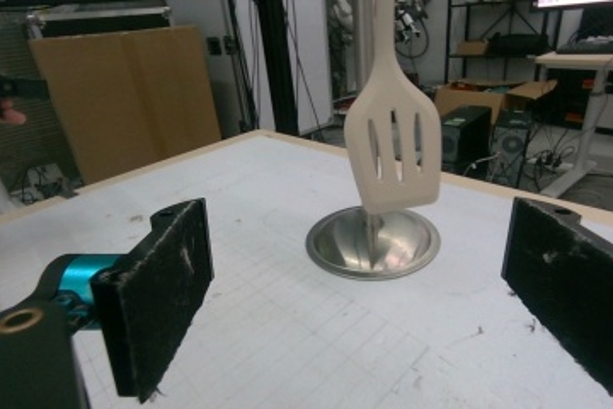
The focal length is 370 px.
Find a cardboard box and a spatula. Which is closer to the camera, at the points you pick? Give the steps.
Cardboard box: pixel (128, 86), depth: about 179.2 cm
Spatula: pixel (397, 184), depth: about 29.5 cm
Comparison: 29.5 < 179.2
Closer to the camera: spatula
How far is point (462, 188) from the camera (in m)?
0.504
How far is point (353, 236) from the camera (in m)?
0.416
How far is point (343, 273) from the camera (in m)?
0.365
